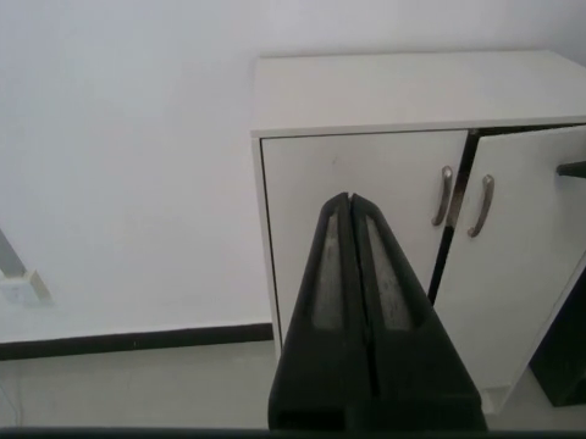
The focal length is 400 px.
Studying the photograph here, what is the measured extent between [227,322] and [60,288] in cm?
37.8

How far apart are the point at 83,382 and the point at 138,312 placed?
22.4 cm

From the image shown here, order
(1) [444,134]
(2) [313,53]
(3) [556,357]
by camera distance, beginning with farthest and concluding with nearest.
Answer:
(3) [556,357]
(2) [313,53]
(1) [444,134]

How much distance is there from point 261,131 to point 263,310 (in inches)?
25.88

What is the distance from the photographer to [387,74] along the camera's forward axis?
538 mm

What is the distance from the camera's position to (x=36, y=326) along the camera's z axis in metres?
0.972

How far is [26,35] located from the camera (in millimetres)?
596

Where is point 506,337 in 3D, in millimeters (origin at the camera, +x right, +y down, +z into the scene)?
(380, 210, 680)

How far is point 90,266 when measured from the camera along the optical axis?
86.6 centimetres

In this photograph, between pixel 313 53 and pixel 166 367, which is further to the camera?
pixel 166 367

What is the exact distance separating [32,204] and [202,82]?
40.6cm

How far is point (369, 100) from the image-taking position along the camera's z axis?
1.525 feet

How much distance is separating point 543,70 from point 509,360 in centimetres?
52.4

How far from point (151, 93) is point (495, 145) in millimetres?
516

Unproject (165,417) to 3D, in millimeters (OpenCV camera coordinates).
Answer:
(-289, 453, 916)

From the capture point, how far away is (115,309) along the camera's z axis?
3.116 ft

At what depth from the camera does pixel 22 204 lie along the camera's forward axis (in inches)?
30.08

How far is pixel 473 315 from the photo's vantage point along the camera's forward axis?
63.5 cm

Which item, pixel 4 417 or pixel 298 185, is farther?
pixel 4 417

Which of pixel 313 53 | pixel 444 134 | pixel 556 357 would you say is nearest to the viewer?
pixel 444 134

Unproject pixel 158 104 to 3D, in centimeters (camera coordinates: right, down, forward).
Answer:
(-21.9, -18.8, 66.4)

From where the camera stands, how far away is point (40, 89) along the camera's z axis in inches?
25.27
